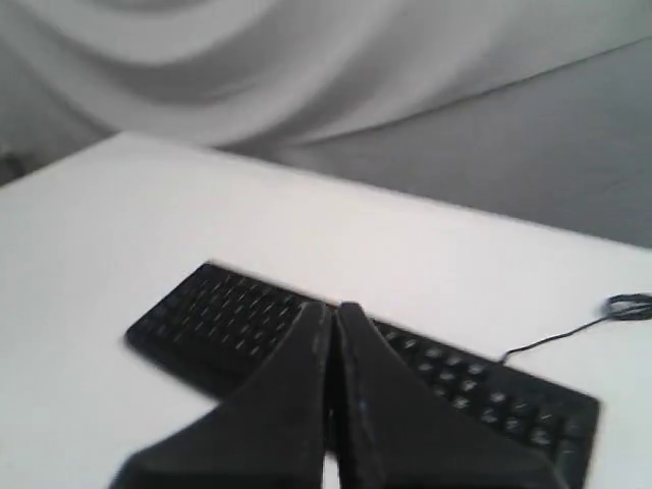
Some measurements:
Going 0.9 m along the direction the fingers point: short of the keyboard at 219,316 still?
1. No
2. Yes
1
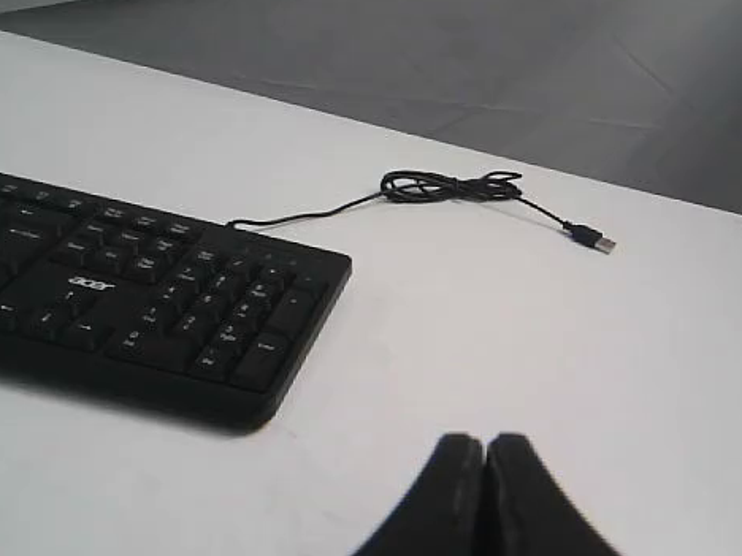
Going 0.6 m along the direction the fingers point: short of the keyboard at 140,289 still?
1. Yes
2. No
2
